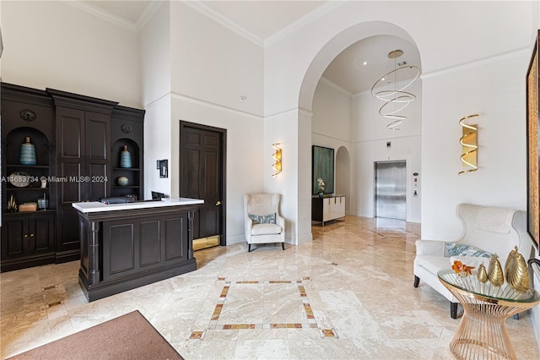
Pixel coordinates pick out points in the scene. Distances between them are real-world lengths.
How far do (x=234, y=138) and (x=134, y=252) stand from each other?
311 cm

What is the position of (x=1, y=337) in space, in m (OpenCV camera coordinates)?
(-2.50, 1.46, 2.19)

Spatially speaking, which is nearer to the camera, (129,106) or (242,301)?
(242,301)

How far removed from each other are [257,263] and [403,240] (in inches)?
146

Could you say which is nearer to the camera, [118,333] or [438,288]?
[118,333]

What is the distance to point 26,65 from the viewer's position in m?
4.26

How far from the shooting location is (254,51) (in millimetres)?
5762

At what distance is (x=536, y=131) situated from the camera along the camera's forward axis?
2172 mm

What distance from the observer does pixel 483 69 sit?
10.2ft

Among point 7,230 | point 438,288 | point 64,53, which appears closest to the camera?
point 438,288

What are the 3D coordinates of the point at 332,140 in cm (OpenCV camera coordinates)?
(225, -143, 855)

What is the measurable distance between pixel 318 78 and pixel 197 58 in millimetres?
2692

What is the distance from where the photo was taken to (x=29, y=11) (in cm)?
427

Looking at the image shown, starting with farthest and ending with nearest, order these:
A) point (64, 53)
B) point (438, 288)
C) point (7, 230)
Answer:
point (64, 53) → point (7, 230) → point (438, 288)

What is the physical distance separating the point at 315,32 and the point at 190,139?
11.3 ft

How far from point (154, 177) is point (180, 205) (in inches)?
67.3

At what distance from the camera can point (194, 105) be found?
4723mm

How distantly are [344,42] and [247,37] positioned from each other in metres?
2.27

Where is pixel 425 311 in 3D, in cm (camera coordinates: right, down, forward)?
(172, 145, 261)

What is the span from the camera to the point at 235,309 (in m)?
2.64

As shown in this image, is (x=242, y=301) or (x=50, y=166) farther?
(x=50, y=166)

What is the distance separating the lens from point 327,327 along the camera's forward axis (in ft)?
7.66

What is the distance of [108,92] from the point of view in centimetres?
514
